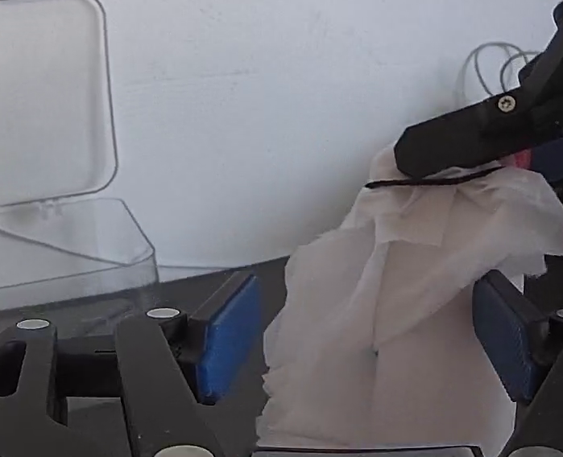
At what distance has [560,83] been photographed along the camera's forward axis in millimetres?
146

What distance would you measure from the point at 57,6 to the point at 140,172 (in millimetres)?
183

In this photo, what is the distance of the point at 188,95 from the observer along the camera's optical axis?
58.4cm

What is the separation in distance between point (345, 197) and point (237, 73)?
7.65 inches

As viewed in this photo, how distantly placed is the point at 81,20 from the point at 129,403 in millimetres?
514

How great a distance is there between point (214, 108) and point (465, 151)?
455 millimetres

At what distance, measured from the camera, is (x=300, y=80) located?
627 mm

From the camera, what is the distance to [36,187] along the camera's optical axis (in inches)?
21.50

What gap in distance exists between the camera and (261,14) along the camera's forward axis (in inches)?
23.14

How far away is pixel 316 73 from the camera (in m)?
0.631

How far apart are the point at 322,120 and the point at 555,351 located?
57.3 cm

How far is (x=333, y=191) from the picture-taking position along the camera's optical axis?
2.233 ft

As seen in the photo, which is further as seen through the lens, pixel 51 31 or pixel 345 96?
pixel 345 96

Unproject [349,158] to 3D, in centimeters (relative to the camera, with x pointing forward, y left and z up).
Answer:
(67.7, -7.8, 7.9)

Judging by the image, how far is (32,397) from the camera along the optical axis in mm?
80

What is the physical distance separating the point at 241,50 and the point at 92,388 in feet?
1.749

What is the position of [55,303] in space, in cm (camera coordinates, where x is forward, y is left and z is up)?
(57.2, 22.9, -8.0)

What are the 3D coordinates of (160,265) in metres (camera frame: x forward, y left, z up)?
(0.622, 0.127, -0.041)

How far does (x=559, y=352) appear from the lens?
9.4cm
